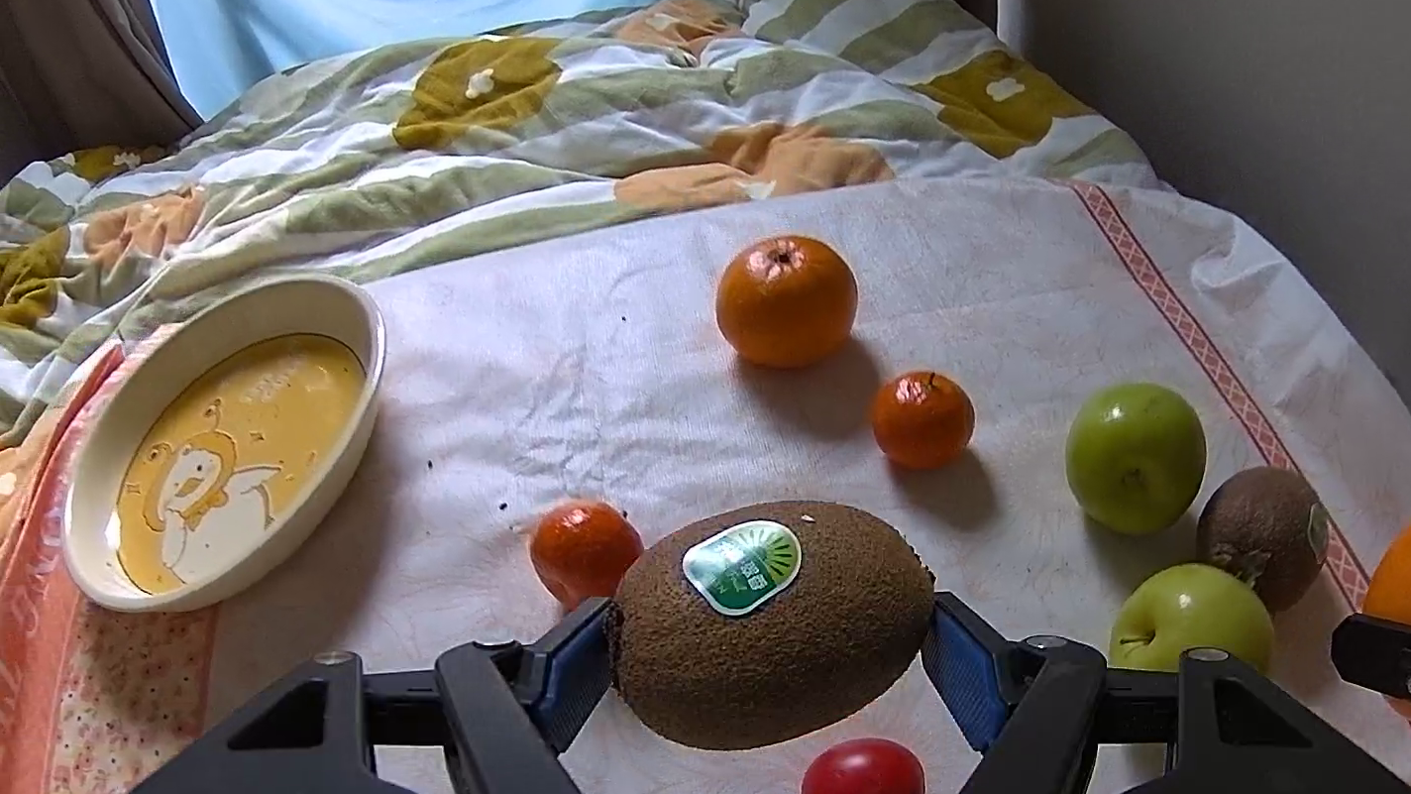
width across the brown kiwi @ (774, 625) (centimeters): 4
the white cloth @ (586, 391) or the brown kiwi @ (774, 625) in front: brown kiwi
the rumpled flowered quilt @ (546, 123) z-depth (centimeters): 80
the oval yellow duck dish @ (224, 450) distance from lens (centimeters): 29
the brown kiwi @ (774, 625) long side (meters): 0.06
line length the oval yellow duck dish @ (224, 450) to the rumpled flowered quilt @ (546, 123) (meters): 0.64
